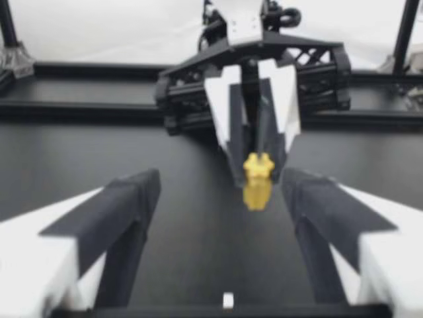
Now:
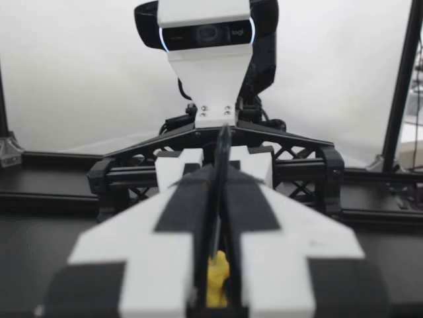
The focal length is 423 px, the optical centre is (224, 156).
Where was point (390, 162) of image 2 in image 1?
[400, 63]
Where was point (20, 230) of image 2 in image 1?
[42, 137]
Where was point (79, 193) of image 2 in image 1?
[94, 101]
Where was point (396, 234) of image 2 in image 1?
[402, 133]
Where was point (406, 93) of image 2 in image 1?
out of view
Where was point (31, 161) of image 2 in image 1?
[43, 71]
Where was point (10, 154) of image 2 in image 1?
[22, 64]
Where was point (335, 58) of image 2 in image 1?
out of view
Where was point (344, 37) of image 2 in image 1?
out of view
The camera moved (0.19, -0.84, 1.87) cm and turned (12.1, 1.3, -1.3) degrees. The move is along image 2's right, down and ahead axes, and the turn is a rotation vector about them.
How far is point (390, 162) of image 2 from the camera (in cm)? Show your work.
In image 1: (400, 63)
Lens distortion: small
With the camera's turn undone = (400, 63) rotated by (-12.1, -1.3, 1.3) degrees = (386, 158)
Disparity in x = 386 − 390 = -4 px, too small to triangulate
Estimated depth ≈ 78.4 cm
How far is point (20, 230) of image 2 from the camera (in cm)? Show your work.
In image 1: (42, 137)
Lens distortion: small
With the camera's turn undone = (42, 137) rotated by (-12.1, -1.3, 1.3) degrees = (28, 223)
Disparity in x = 28 − 20 = 8 px, too small to triangulate
Estimated depth ≈ 59.3 cm
